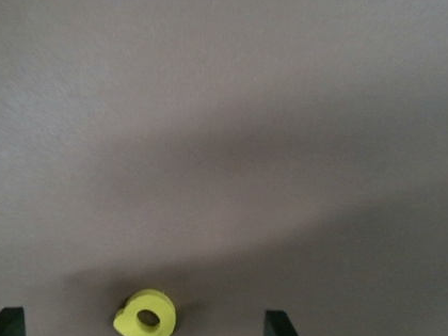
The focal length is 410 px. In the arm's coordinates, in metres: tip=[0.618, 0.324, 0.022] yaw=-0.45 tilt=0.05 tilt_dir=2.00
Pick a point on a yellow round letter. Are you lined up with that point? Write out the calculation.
Yellow round letter: pixel (146, 320)
Where the gripper would land: (153, 298)
Error right in the image ~ -0.004 m
Error up in the image ~ -0.013 m
Image right, in the arm's axes = (cos(yaw), sin(yaw)) = (cos(-0.45), sin(-0.45)) = (0.900, -0.435)
Image up, in the arm's axes = (-sin(yaw), cos(yaw)) = (0.435, 0.900)
Move = error right * image right + error up * image up = -0.004 * (0.900, -0.435) + (-0.013) * (0.435, 0.900) = (-0.009, -0.010) m
Goal = tip + move = (0.618, 0.324) + (-0.009, -0.010) = (0.609, 0.314) m
Distance to move = sqrt((-0.009)**2 + (-0.010)**2) = 0.013 m
Lined up (within 0.02 m)? 0.013 < 0.02, so yes
